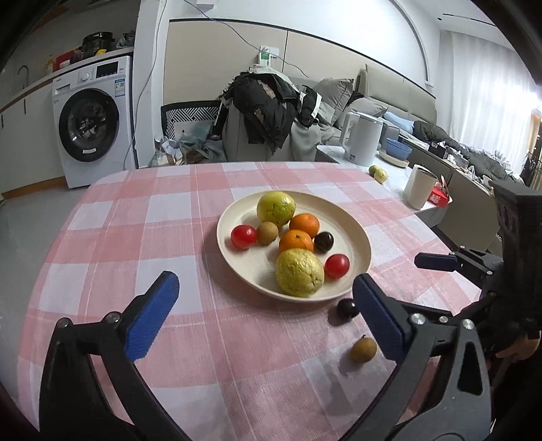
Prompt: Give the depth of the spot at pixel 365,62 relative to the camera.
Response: 77.8in

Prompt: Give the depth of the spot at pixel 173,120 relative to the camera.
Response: 62.2in

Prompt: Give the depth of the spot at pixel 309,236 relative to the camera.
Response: 9.1in

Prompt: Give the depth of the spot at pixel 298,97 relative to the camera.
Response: 50.3in

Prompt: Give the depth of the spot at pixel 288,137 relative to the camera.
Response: 49.0in

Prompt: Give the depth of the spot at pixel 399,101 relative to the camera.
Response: 90.7in

